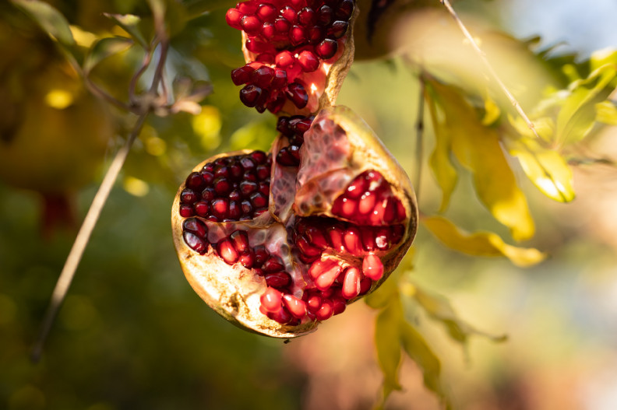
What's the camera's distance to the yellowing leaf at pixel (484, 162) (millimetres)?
It's 285 millimeters away.
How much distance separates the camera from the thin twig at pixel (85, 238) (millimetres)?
Somewhere near 250 millimeters.
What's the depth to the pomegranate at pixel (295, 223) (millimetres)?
Maybe 254 millimeters.
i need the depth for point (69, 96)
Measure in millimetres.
Looks like 336 millimeters.
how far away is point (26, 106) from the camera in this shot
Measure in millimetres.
I'd say 329 millimeters.
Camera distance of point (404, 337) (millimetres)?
Somewhere near 310 millimeters.
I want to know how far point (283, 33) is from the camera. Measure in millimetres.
I'd estimate 244 millimeters.
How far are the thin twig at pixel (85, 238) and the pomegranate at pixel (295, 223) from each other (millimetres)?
Roughly 71 millimeters.
